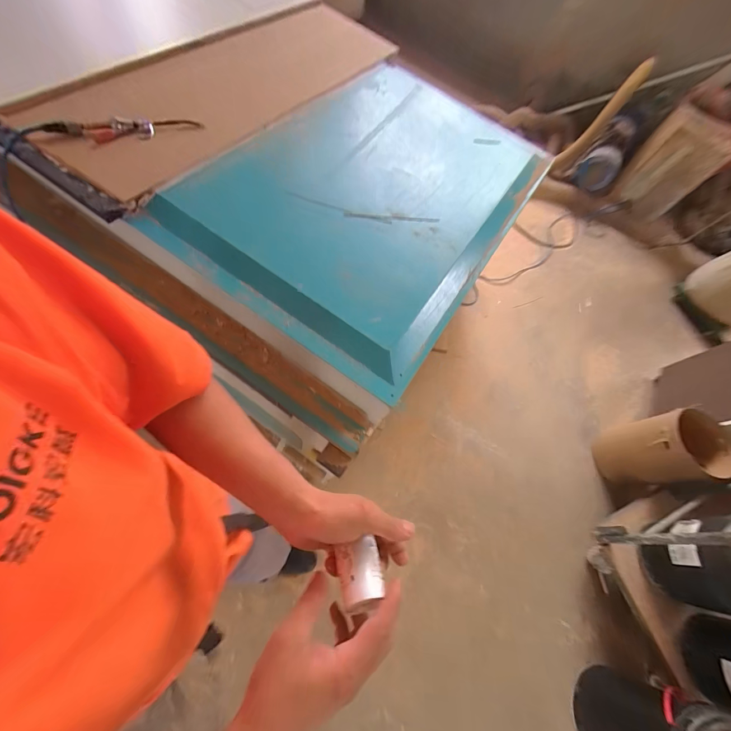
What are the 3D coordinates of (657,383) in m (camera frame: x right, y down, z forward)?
(1.578, 0.095, 1.727)

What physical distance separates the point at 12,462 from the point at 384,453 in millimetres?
1303

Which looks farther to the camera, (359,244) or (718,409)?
(718,409)

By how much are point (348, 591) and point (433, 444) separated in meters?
1.195

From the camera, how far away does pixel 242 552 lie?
48.2 cm

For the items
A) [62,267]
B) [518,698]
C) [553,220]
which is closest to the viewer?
[62,267]

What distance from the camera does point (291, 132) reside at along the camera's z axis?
36.42 inches

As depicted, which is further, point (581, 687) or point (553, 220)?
point (553, 220)

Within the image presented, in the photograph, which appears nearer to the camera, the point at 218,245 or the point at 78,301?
the point at 78,301

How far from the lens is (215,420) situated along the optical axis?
0.339 meters

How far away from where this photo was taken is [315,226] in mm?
894

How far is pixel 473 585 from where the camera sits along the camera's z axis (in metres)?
1.216

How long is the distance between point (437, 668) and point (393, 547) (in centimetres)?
115.0

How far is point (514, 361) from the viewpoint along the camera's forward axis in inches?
67.90

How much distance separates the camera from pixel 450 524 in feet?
4.267

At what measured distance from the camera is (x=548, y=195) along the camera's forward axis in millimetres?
2291

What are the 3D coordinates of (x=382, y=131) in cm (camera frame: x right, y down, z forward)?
(5.5, -76.1, 103.7)

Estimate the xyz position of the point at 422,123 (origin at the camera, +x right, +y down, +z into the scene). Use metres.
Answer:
(0.190, -0.803, 1.060)

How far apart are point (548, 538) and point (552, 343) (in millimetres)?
1019

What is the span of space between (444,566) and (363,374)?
990 millimetres

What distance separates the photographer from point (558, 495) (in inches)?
54.33

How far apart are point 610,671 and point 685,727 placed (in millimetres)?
297

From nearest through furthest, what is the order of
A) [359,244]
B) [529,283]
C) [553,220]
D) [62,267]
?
1. [62,267]
2. [359,244]
3. [529,283]
4. [553,220]
